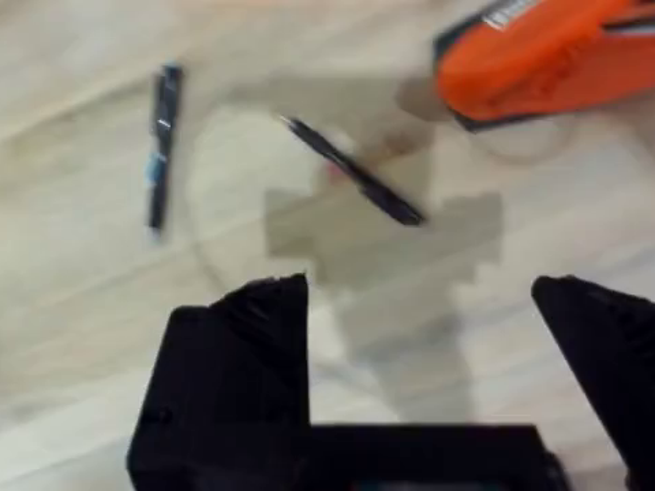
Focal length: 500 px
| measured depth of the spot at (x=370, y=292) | 17in |
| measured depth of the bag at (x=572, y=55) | 12in |
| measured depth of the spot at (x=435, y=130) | 16in |
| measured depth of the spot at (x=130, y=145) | 16in |
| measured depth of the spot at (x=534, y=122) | 16in |
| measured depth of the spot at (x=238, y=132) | 16in |
